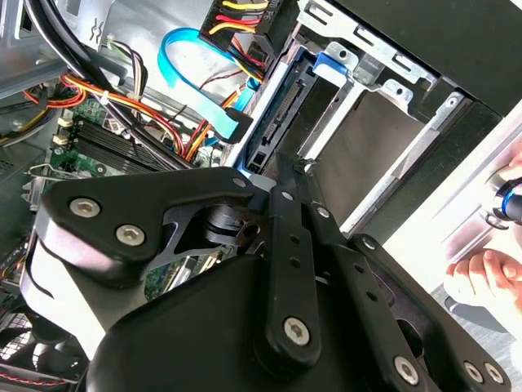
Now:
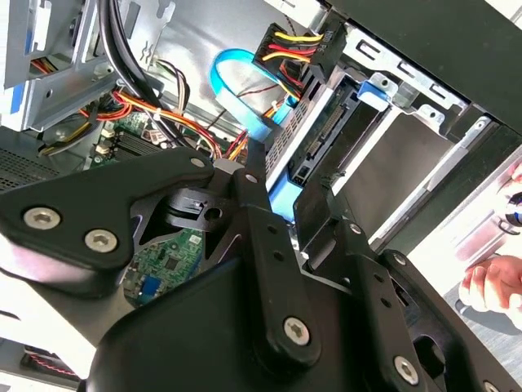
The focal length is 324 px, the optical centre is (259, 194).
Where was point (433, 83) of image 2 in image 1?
[396, 53]
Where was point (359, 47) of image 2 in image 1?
[308, 10]
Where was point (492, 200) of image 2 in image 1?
[479, 192]
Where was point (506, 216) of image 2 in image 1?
[494, 209]
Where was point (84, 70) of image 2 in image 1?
[23, 48]
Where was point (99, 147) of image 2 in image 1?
[56, 137]
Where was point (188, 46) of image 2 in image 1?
[149, 27]
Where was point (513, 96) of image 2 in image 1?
[486, 67]
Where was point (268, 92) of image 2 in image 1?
[237, 77]
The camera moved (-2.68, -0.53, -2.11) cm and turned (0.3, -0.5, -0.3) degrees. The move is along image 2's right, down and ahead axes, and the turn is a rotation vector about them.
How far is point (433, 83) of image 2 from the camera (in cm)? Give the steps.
Match in image 1: (396, 53)
Lens distortion: small
Without the rotation = (396, 53) rotated by (-0.3, 0.5, 0.3) degrees = (400, 55)
Disparity in x = 400 - 433 = -33 px
Pixels from centre = 400 - 259 = 141 px
Depth = (focal length · move right - pixels from centre · move ahead) / disparity = (324 · (-2.68) - 141 · (-2.11)) / (-33) = (-868.32 - (-297.51)) / (-33) = -570.81 / (-33) = 17.3 cm
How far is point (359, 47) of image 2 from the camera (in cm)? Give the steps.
Match in image 1: (308, 10)
Lens distortion: small
Without the rotation = (308, 10) rotated by (-0.3, 0.5, 0.3) degrees = (312, 12)
Disparity in x = 312 - 359 = -47 px
Pixels from centre = 312 - 259 = 53 px
Depth = (focal length · move right - pixels from centre · move ahead) / disparity = (324 · (-2.68) - 53 · (-2.11)) / (-47) = (-868.32 - (-111.83)) / (-47) = -756.49 / (-47) = 16.1 cm
